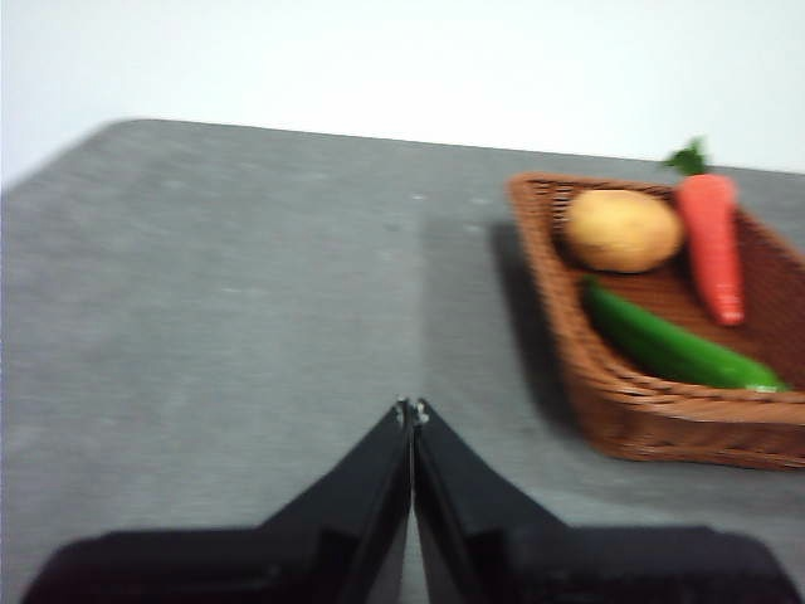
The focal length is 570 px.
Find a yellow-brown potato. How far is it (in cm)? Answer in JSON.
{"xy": [623, 229], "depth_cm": 40.8}
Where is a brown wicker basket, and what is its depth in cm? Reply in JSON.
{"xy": [654, 417], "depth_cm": 23.7}
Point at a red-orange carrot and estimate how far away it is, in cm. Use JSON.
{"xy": [713, 246], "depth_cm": 41.5}
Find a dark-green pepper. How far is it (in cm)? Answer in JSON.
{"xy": [673, 344], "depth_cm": 32.0}
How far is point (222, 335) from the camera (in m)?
0.34
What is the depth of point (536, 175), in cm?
46.4
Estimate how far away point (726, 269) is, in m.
0.40
